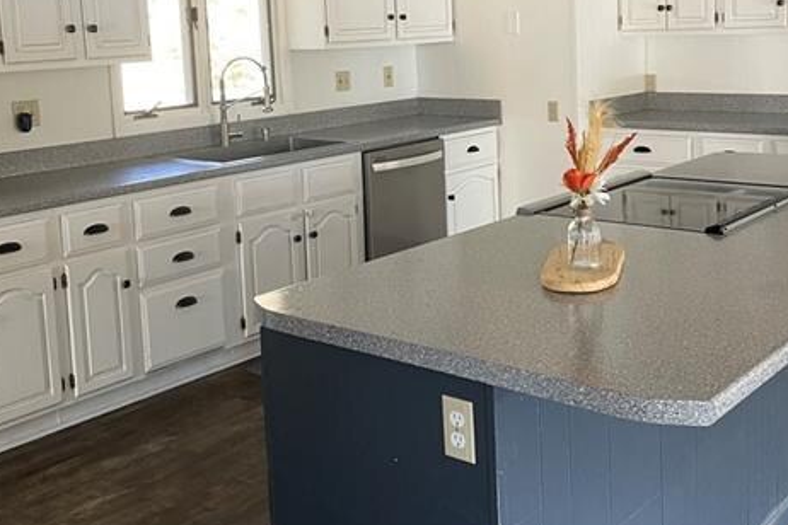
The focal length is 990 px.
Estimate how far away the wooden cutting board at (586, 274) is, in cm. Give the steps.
Edges: (541, 272), (623, 267)
Real size ~ 18.1 cm
Apparent size = sqrt((623 - 541)**2 + (272 - 267)**2) = 82 px
Distance from the camera = focal length * real size / apparent size = 990 * 18.1 / 82 = 218.5 cm
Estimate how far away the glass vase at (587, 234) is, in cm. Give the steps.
Edges: (585, 198), (585, 270)
Real size ~ 16.0 cm
Apparent size = 270 - 198 = 72 px
Distance from the camera = focal length * real size / apparent size = 990 * 16.0 / 72 = 220.0 cm
